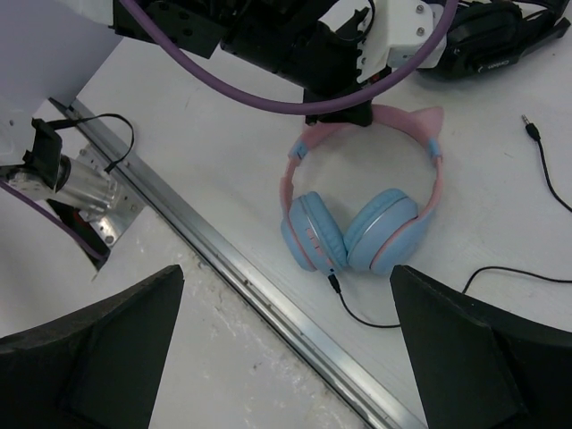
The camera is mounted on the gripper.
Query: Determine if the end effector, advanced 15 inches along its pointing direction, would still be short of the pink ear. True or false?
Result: False
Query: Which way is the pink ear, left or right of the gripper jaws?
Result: Right
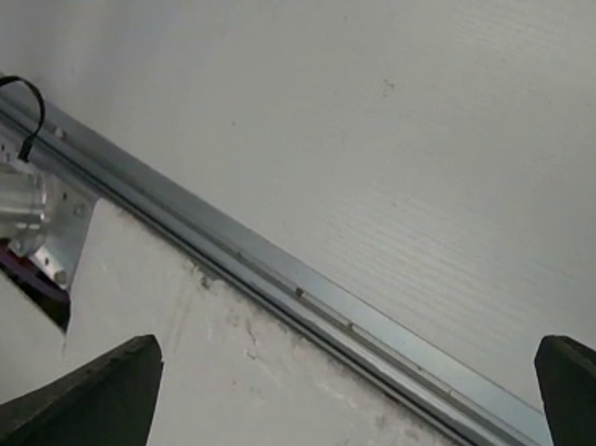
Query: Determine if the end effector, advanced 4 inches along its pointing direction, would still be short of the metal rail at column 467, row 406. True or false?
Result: False
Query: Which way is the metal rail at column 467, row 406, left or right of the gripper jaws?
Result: Right
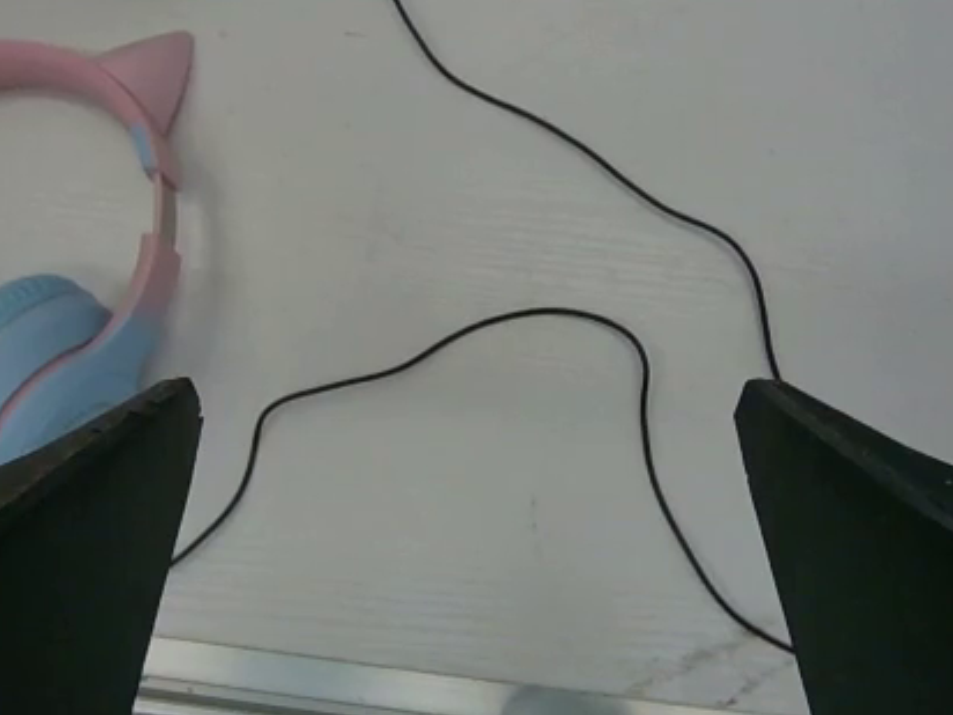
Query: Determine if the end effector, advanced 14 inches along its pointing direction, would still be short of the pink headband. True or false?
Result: False
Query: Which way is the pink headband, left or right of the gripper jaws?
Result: Left
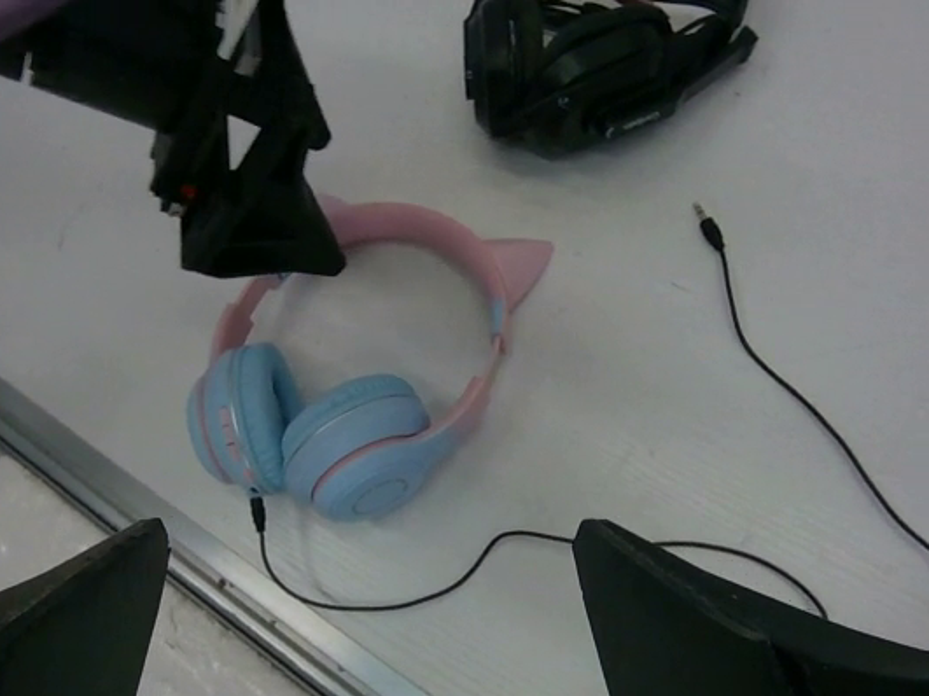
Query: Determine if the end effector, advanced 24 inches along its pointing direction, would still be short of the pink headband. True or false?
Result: False
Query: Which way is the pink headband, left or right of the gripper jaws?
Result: Right
